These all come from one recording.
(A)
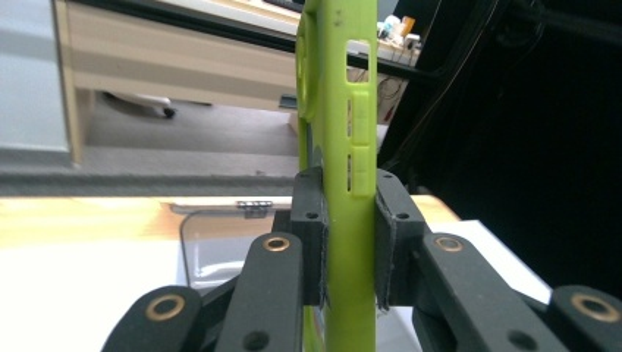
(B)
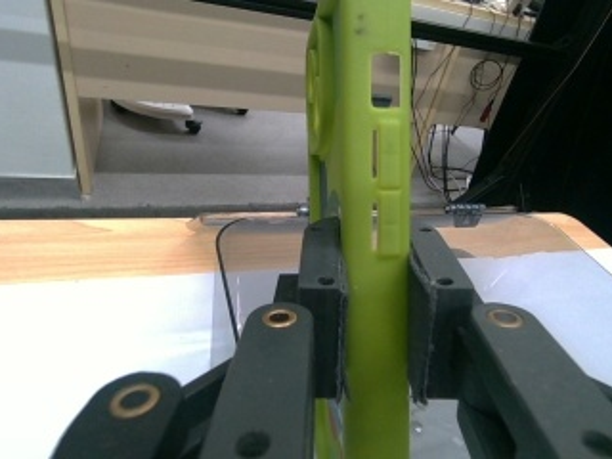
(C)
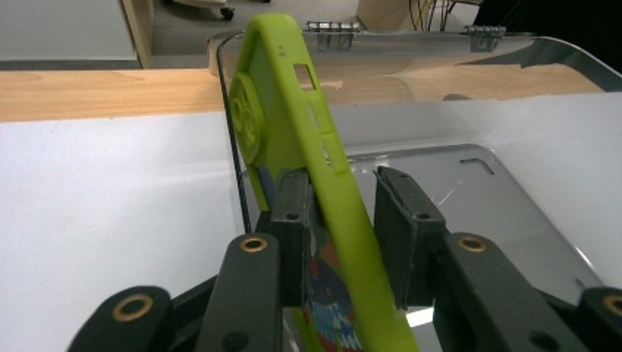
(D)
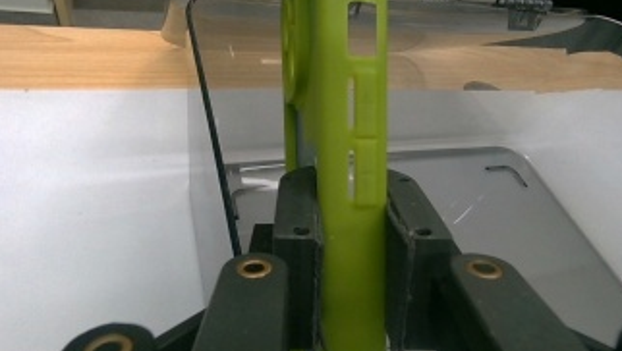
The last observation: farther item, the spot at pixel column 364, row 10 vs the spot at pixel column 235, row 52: The spot at pixel column 235, row 52.
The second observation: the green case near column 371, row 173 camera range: 0.09 meters.
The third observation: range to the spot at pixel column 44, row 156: 0.21 meters.
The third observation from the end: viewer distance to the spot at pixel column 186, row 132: 1.87 meters.
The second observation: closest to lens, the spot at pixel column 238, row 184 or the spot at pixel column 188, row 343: The spot at pixel column 188, row 343.
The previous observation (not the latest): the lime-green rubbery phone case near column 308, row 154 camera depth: 0.10 meters.
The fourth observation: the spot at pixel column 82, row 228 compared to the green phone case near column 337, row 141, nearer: The green phone case near column 337, row 141.
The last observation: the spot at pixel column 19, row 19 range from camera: 1.17 meters.
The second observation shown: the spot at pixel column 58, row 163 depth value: 1.29 meters.
